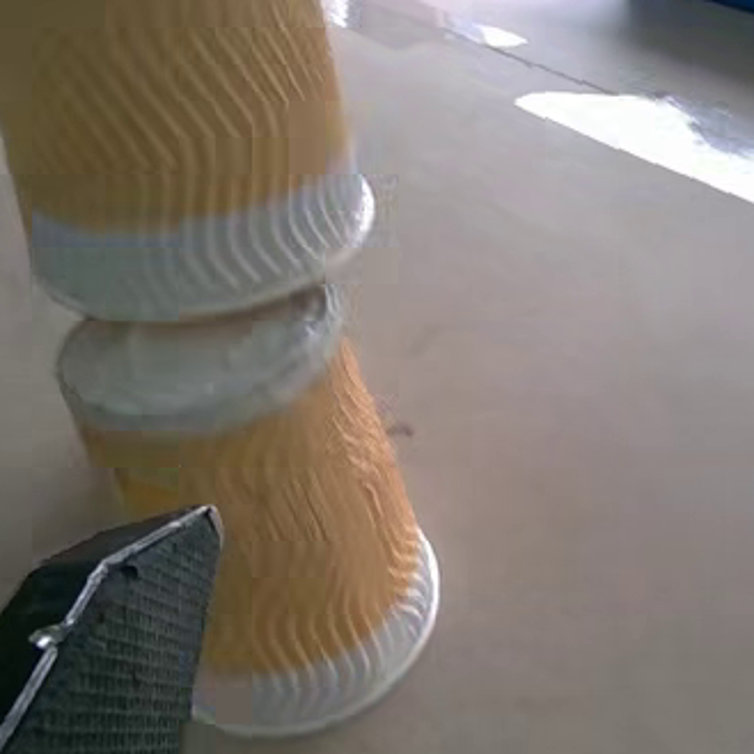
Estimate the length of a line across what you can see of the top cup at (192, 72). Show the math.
True size ≈ 5.3 cm
Opposite edges: (0, 119), (327, 40)
Size in pixels = sqrt((327 - 0)^2 + (119 - 40)^2) = 336 px
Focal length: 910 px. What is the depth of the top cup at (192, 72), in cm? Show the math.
Depth = focal length * true size / size in pixels = 910 * 5.3 / 336 = 14.4 cm
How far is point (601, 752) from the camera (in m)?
0.179
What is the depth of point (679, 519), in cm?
22.7
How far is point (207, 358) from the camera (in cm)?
15.2
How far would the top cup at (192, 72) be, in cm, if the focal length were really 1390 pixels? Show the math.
Depth = focal length * true size / size in pixels = 1390 * 5.3 / 336 = 21.9 cm
